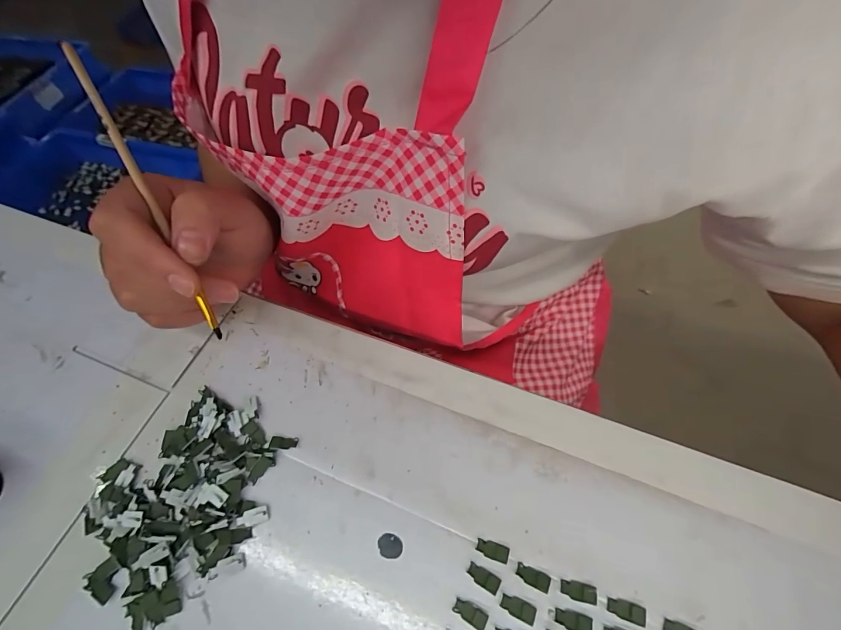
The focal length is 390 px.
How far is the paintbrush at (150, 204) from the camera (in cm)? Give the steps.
Opposite edges: (64, 42), (221, 336)
Physical size parallel to the image plane ≈ 16.3 cm
Apparent size = √((221 - 64)² + (336 - 42)²) = 333 px
Distance = focal length × physical size / apparent size = 390 × 16.3 / 333 = 19.1 cm
